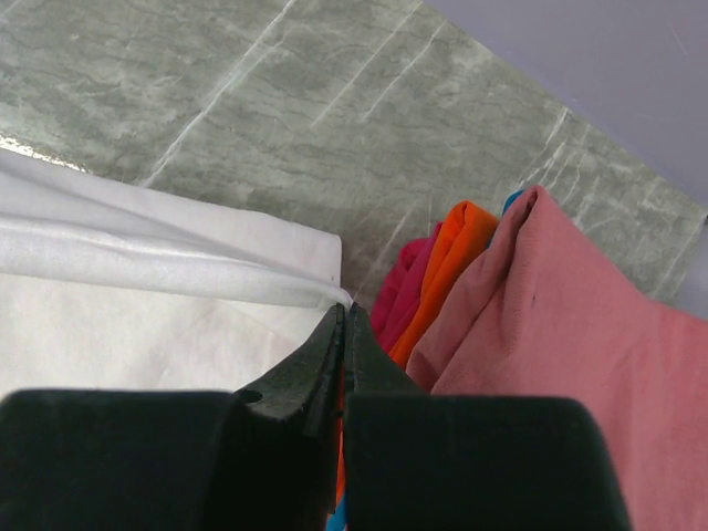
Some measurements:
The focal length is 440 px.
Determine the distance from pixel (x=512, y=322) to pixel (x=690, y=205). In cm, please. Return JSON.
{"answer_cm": 27.2}
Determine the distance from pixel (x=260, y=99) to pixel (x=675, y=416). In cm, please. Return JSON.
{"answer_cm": 26.8}
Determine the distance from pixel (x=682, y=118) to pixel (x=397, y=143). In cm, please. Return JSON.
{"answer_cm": 16.9}
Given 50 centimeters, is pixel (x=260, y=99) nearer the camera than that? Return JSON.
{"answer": true}
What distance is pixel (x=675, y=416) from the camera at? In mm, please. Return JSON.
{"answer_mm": 229}
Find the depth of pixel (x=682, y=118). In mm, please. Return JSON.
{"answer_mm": 250}
